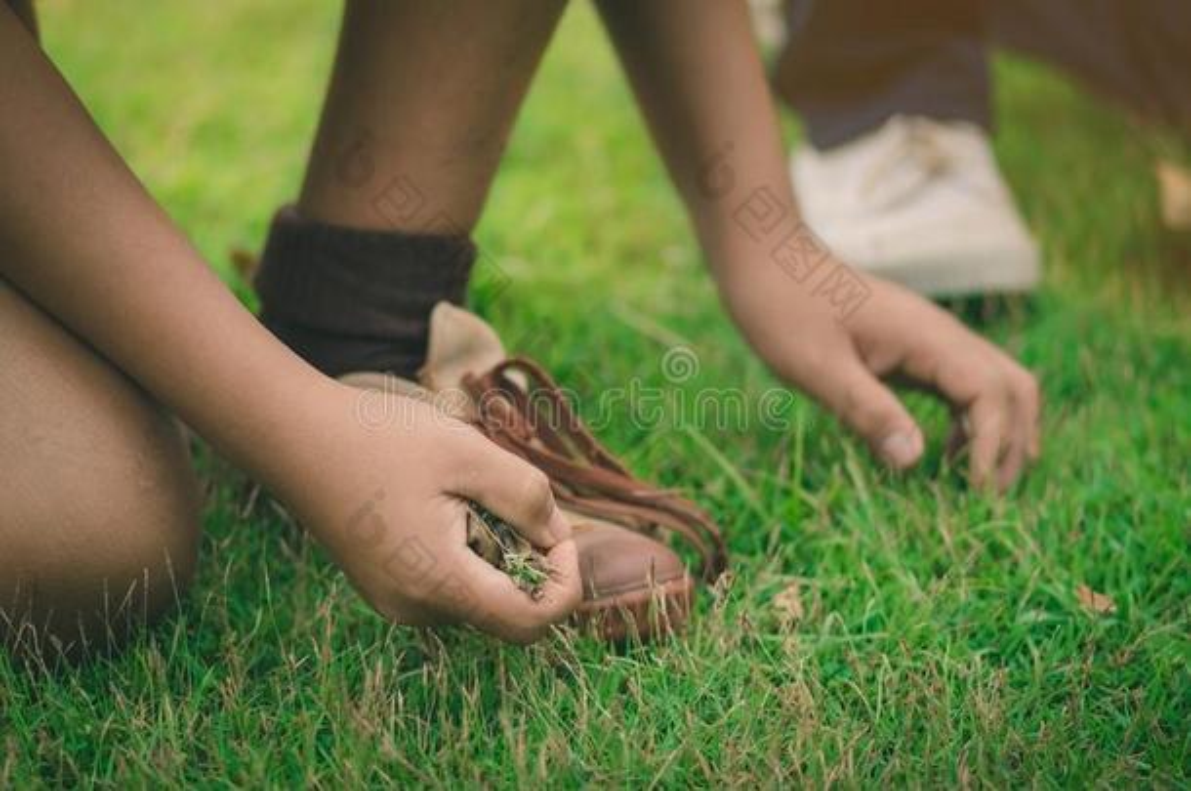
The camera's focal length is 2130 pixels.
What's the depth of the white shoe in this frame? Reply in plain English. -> Roughly 1.37 m from the viewpoint.
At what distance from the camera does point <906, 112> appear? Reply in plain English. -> 1.44 m or so.
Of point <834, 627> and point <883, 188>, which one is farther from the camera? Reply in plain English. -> Point <883, 188>, by depth.
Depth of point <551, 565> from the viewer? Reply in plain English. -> Around 0.89 m.
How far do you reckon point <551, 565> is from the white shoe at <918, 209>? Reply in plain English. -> About 0.56 m, straight-line.
